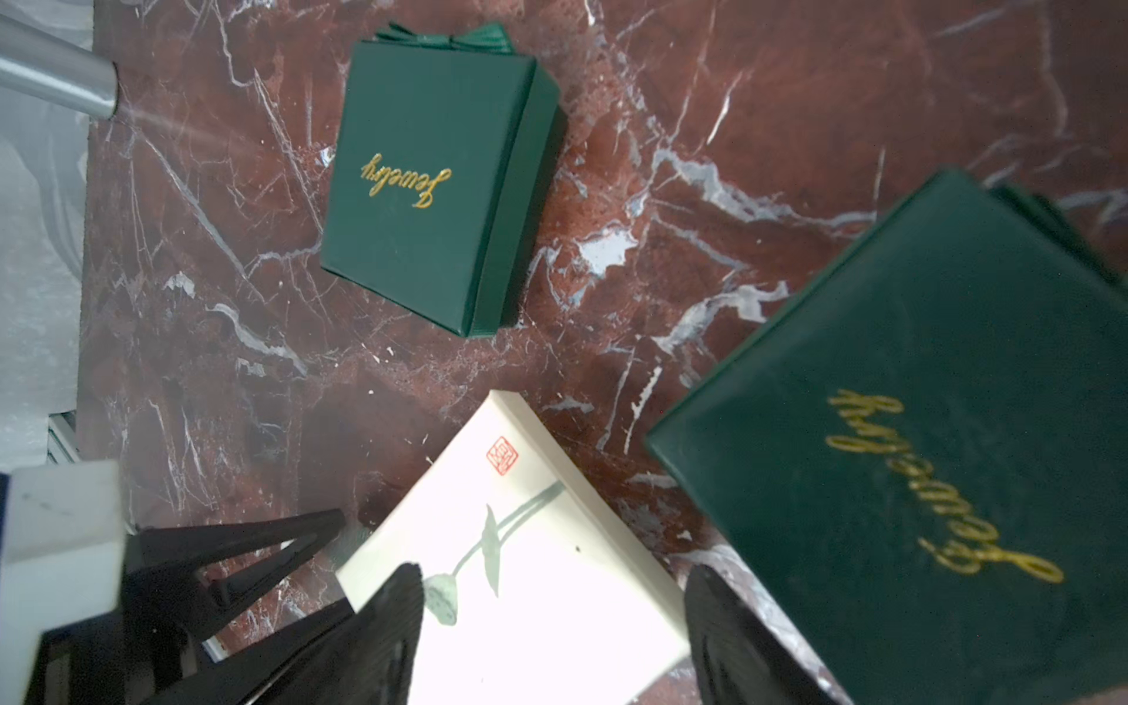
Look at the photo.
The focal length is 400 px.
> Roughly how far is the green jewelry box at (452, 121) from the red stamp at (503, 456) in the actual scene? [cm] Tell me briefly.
Estimated: 10.5 cm.
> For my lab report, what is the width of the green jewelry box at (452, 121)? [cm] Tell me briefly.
Just about 8.7 cm.
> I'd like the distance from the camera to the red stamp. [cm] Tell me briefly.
That's 12.7 cm.
